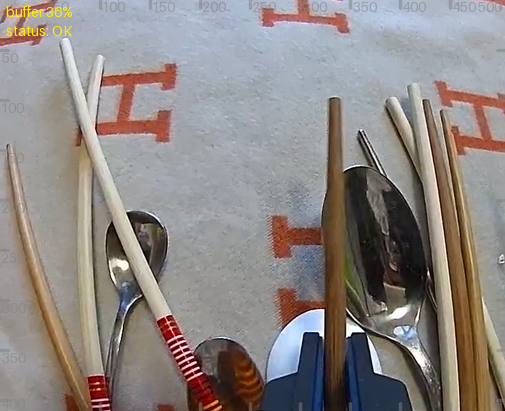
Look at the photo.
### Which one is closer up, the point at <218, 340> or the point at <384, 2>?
The point at <218, 340>

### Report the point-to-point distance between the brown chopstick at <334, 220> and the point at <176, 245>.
About 6.3cm

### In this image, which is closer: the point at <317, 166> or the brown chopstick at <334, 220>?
The brown chopstick at <334, 220>

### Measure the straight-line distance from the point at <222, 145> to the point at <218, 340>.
About 8.1cm

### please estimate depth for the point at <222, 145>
About 17.1cm

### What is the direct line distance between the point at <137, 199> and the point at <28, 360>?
About 8.2cm

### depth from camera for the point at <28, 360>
About 13.7cm

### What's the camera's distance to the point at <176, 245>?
About 15.4cm

